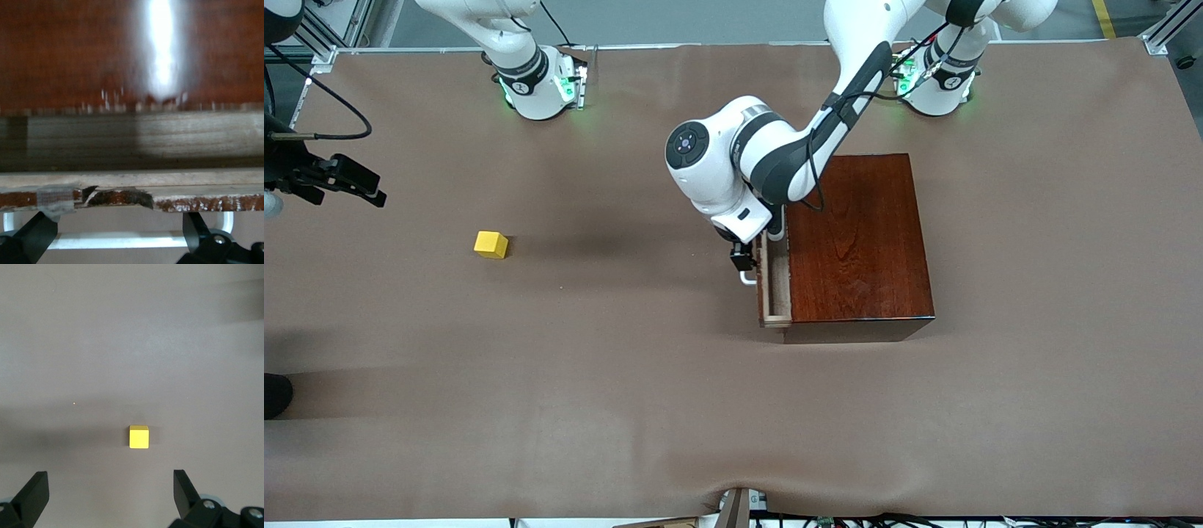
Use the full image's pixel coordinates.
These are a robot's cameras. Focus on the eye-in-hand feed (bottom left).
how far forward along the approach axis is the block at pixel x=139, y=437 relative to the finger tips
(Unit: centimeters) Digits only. 37
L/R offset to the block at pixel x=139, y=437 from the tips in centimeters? right: 5
